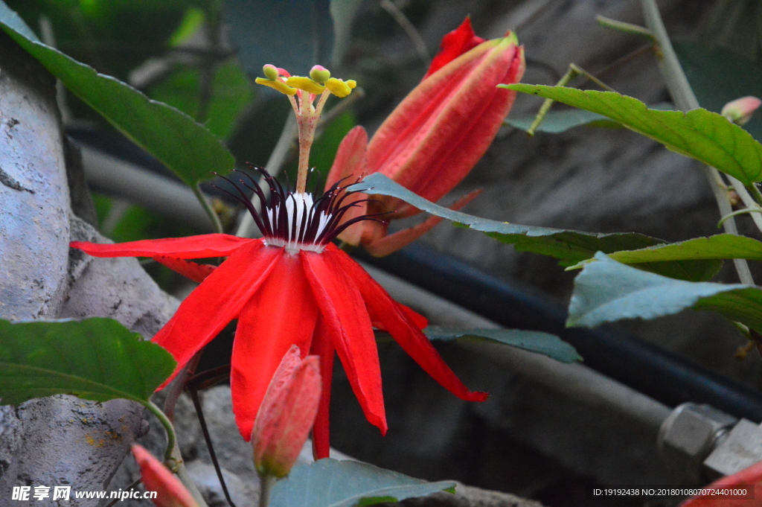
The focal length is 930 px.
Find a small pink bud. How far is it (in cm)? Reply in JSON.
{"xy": [286, 414], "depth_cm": 16.5}
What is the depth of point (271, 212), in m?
0.212
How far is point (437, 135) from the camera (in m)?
0.232
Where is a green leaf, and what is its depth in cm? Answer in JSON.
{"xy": [542, 237], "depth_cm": 21.9}
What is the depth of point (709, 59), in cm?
30.1
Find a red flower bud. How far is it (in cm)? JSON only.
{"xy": [431, 132], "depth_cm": 23.2}
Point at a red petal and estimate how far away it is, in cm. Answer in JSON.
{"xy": [270, 336], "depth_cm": 18.6}
